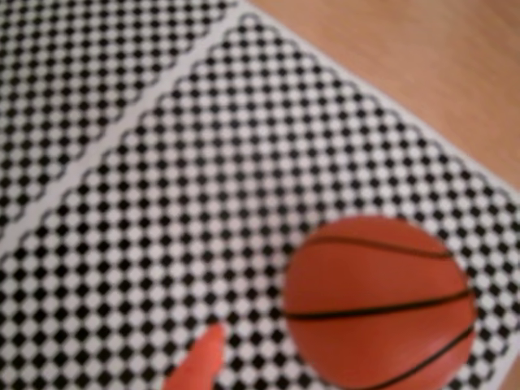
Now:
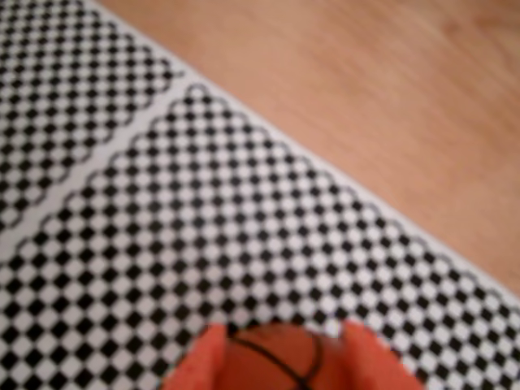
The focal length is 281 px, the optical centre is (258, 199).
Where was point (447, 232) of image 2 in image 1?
[483, 153]
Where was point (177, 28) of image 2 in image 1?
out of view
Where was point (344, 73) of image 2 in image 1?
[390, 2]
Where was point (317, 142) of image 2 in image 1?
[363, 68]
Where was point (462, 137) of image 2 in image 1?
[502, 66]
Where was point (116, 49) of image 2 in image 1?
out of view
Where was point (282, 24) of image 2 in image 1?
out of view
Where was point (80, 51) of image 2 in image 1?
out of view
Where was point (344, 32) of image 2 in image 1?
out of view
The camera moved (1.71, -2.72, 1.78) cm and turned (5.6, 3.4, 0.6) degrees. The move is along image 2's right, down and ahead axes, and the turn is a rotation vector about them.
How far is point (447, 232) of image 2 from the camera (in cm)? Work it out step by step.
Same point in image 1: (483, 153)
Lens distortion: small
Without the rotation = (483, 153) rotated by (-5.6, -3.4, -0.6) degrees = (454, 180)
Parallax in y = 180 - 232 = -52 px
Pixels from centre = 180 - 199 = -19 px
Depth = (focal length * move down - pixels from centre * move ahead) / parallax = (281 * (-2.72) - (-19) * 1.78) / (-52) = (-764.32 - (-33.82)) / (-52) = -730.5 / (-52) = 14.0 cm
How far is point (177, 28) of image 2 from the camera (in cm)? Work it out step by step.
Same point in image 1: out of view, so can't triangulate
Estimated depth ~ 15.9 cm
